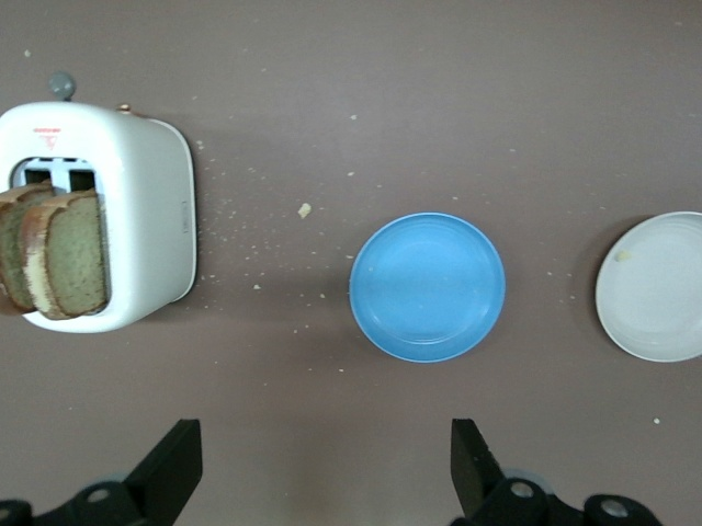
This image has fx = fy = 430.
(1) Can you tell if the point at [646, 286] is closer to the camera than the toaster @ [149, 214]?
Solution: No.
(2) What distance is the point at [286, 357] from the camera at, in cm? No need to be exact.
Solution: 59 centimeters.
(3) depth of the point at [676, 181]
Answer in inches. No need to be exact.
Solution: 21 inches.
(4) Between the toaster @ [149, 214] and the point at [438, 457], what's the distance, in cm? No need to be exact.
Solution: 50 centimeters.
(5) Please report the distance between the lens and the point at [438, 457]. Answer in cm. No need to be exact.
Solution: 62 centimeters.
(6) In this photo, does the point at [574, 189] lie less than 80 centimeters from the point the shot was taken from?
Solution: Yes.
